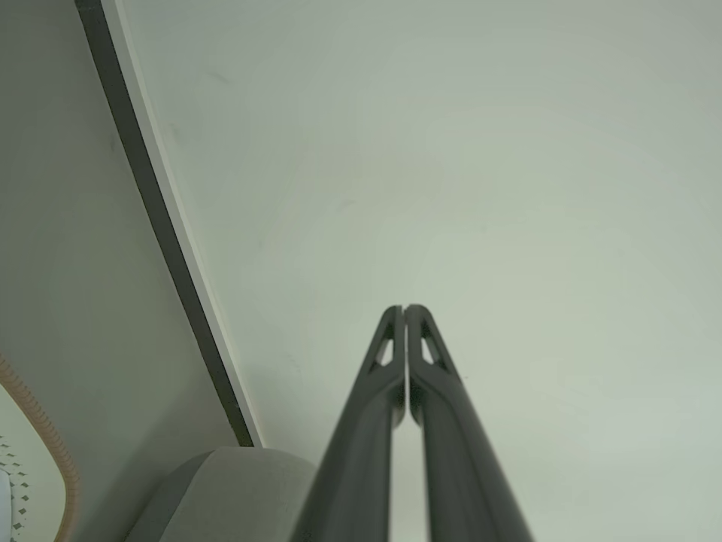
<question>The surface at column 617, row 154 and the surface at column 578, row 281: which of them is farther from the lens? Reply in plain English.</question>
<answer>That's the surface at column 578, row 281.</answer>
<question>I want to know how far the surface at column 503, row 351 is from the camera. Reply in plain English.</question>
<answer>About 740 mm from the camera.</answer>
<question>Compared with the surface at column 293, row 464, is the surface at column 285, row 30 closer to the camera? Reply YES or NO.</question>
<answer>YES</answer>
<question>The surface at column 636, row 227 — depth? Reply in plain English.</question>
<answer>About 583 mm from the camera.</answer>
